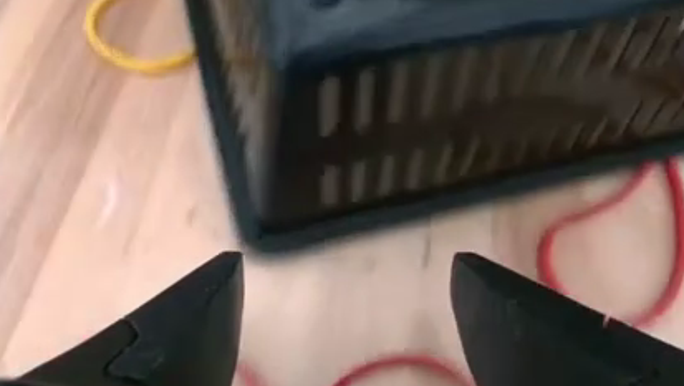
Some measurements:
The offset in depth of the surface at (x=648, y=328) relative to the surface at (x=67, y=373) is 6.9 cm.
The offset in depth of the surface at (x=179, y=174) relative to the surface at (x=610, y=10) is 3.7 cm.
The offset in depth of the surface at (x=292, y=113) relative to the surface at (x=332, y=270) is -3.0 cm.
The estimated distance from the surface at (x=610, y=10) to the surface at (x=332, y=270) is 7.9 cm.
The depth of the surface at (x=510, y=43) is 10.1 cm.
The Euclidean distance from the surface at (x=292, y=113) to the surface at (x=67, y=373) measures 5.8 cm.
